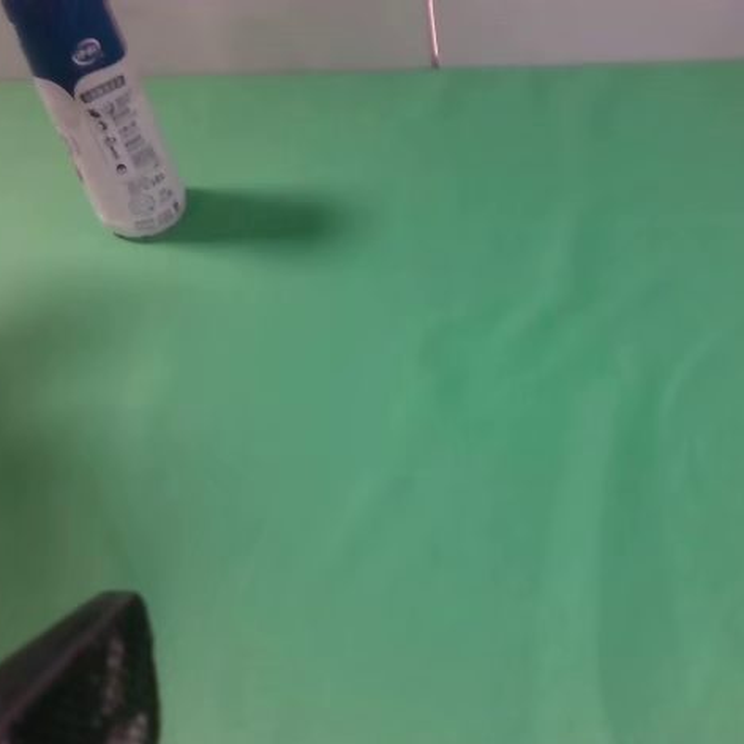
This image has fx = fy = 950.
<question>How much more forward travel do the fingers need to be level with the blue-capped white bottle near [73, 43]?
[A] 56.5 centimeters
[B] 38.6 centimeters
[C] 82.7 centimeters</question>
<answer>B</answer>
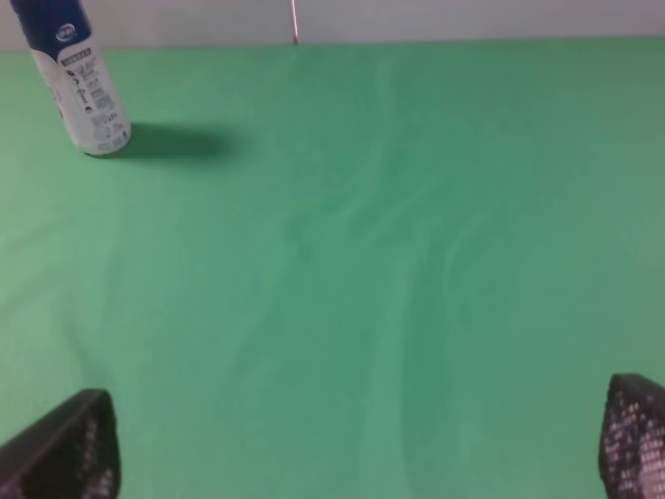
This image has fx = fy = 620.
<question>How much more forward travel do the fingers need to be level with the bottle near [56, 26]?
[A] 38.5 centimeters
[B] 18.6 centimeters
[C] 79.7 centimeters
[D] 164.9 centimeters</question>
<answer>A</answer>
